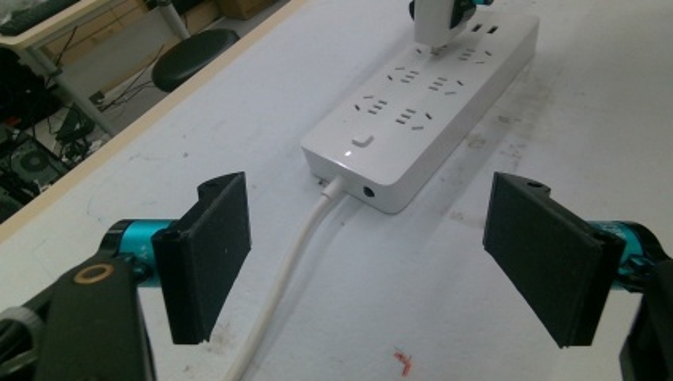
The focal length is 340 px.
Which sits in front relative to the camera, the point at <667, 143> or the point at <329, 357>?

the point at <329, 357>

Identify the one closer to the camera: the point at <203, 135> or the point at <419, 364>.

the point at <419, 364>

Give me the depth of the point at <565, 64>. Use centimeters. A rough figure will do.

28 centimetres

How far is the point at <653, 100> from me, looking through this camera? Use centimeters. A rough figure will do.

23 centimetres

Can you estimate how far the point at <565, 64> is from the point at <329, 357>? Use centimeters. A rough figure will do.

29 centimetres

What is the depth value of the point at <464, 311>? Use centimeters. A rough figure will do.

17 centimetres

